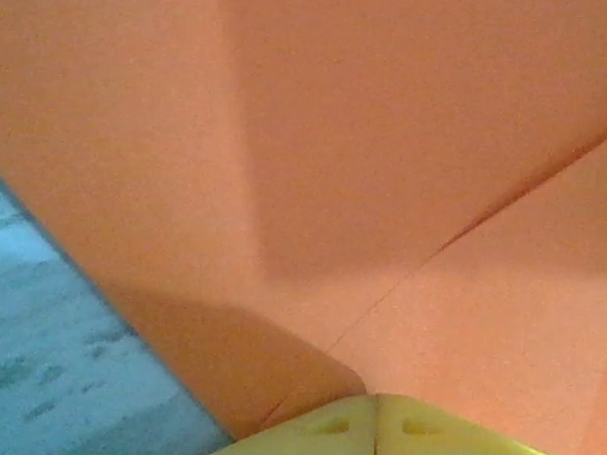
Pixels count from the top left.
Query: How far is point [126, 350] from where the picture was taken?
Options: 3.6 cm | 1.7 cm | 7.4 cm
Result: 7.4 cm
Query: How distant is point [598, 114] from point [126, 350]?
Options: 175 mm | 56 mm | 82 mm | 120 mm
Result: 82 mm
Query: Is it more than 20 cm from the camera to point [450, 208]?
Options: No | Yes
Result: No
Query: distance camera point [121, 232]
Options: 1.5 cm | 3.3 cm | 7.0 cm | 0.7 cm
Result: 7.0 cm
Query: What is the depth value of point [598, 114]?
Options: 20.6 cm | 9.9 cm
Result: 9.9 cm
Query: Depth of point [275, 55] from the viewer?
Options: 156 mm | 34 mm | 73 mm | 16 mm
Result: 73 mm
